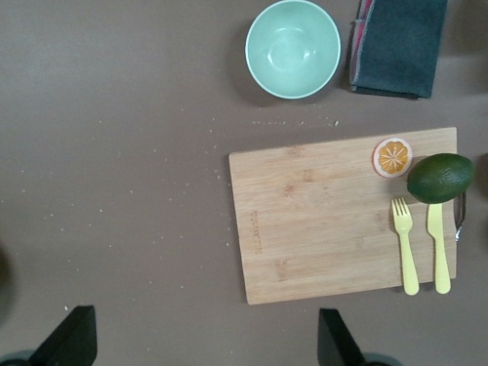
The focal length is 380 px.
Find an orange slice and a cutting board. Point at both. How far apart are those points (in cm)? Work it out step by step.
Orange slice: pixel (392, 156), depth ≈ 53.8 cm
Cutting board: pixel (316, 232), depth ≈ 56.2 cm
Difference in the image plane ≈ 15.3 cm
Depth difference = 56.2 − 53.8 = 2.4 cm
Distance = √(difference in the image plane² + depth difference²) = √(15.3² + 2.4²) = 15.5 cm
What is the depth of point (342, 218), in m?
0.558
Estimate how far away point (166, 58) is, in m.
0.523
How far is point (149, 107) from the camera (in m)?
0.536
